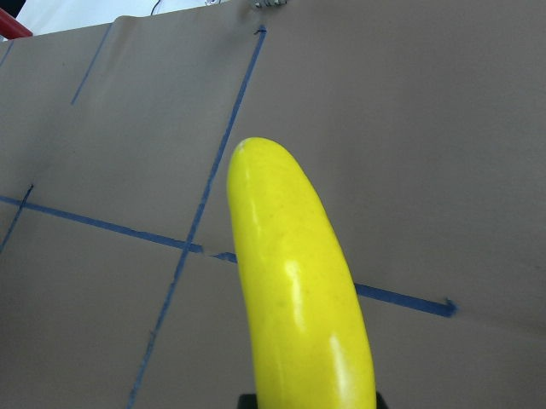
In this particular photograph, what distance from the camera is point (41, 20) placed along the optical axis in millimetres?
1192

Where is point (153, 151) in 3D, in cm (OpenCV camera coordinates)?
(-18.0, -7.8, 59.2)

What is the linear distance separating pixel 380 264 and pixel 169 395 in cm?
26.7

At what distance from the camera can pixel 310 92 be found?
1.626 ft

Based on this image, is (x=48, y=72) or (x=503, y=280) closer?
(x=503, y=280)

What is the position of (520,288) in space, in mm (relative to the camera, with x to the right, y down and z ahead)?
(200, 69, 319)

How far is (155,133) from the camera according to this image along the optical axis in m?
0.606

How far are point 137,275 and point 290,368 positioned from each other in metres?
0.441

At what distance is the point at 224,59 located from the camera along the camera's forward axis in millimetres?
597

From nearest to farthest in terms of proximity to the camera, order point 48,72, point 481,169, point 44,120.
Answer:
point 481,169, point 44,120, point 48,72

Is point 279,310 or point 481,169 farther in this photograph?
point 481,169

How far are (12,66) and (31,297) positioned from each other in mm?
652

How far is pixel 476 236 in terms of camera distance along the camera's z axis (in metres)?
0.348

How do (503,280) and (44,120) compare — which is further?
(44,120)

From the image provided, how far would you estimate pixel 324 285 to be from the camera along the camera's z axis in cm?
12.5

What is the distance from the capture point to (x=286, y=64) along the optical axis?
0.533 meters

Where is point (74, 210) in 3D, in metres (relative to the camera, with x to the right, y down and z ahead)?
(-0.316, 0.011, 0.626)

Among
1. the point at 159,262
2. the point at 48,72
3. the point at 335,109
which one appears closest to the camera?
the point at 335,109

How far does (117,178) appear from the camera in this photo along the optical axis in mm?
607

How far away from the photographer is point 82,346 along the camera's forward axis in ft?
1.676

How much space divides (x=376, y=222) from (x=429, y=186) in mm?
62

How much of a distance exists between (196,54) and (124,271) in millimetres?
353

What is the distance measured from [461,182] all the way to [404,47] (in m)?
0.185
